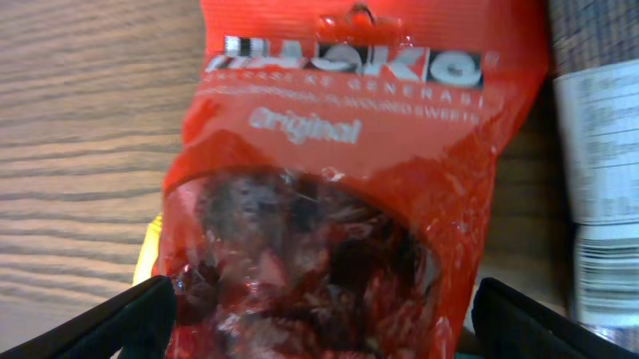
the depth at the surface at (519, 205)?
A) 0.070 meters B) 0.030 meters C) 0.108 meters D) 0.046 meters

C

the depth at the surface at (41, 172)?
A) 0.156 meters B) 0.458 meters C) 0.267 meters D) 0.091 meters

A

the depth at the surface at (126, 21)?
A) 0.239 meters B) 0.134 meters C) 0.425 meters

B

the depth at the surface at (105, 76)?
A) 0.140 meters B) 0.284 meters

A

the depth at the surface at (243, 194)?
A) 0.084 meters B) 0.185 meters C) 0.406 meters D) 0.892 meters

A

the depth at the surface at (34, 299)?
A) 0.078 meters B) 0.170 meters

B

